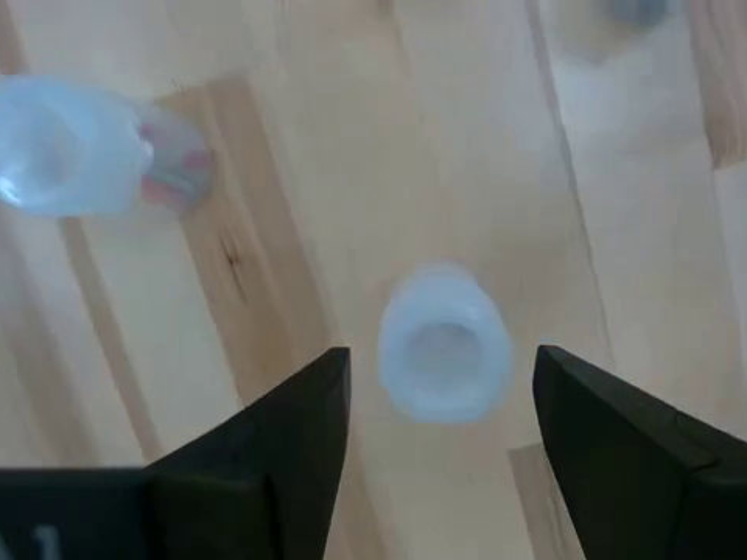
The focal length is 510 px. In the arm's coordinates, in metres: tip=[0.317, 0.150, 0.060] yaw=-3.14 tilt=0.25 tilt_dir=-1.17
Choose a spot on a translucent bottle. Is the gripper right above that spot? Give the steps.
Translucent bottle: at (436, 346)
Where the gripper would land: (447, 358)
Error right in the picture ~ -0.002 m
Error up in the picture ~ 0.003 m
Picture right, in the arm's axes = (cos(yaw), sin(yaw)) = (cos(-3.14), sin(-3.14)) = (-1.000, -0.002)
Picture up, in the arm's axes = (-sin(yaw), cos(yaw)) = (0.002, -1.000)
Move = error right * picture right + error up * picture up = -0.002 * (-1.000, -0.002) + 0.003 * (0.002, -1.000) = (0.002, -0.003) m
New position = tip + move = (0.317, 0.150) + (0.002, -0.003) = (0.319, 0.147) m
Length of the move = sqrt(0.002**2 + (-0.003)**2) = 0.004 m
Lined up (within 0.02 m)? 0.004 < 0.02, so yes
